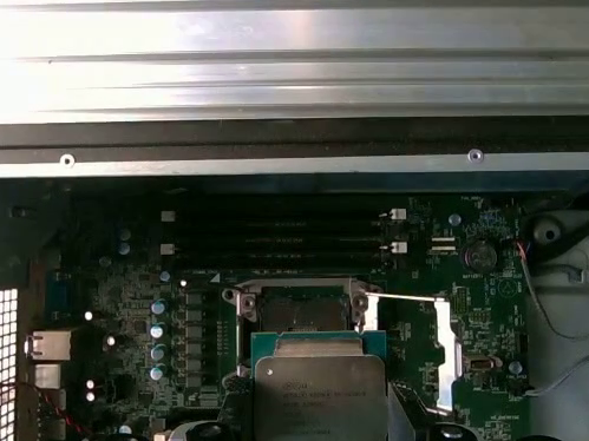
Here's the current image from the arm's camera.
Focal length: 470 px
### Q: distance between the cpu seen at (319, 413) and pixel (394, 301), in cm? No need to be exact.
In the real scene, the cpu seen at (319, 413) and pixel (394, 301) are separated by 16cm, point to point.

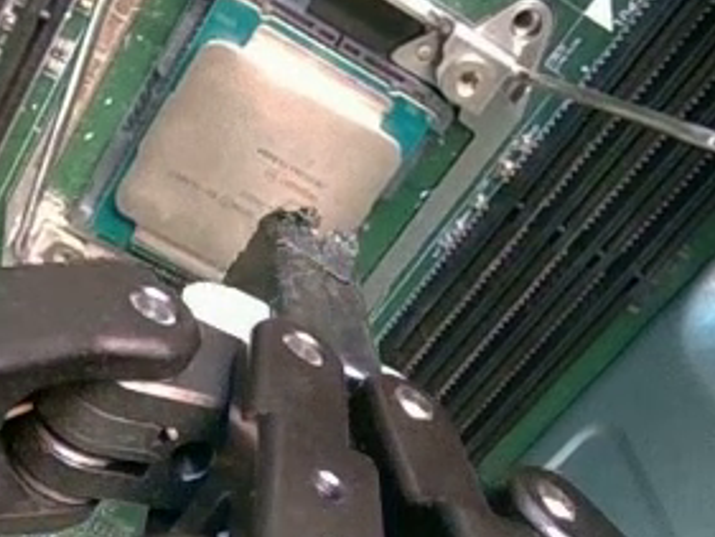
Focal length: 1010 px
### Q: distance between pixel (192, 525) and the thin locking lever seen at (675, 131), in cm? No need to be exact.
In the real scene, pixel (192, 525) and the thin locking lever seen at (675, 131) are separated by 9cm, point to point.

